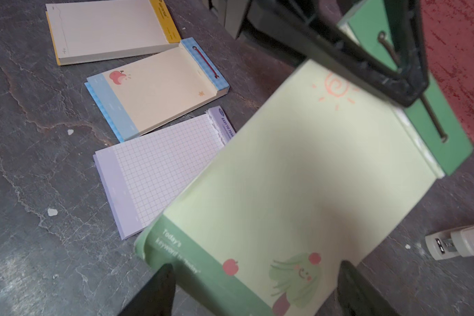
Question: Euclidean distance to the gripper's fingertips: which is larger, that of the green strip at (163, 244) or that of the orange sun doodle? Name the object.
Answer: The orange sun doodle

Question: Estimate from the photo: is the pale green page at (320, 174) more than 0.8 inches from the gripper's fingertips in a straight line? (Y/N)
Answer: Y

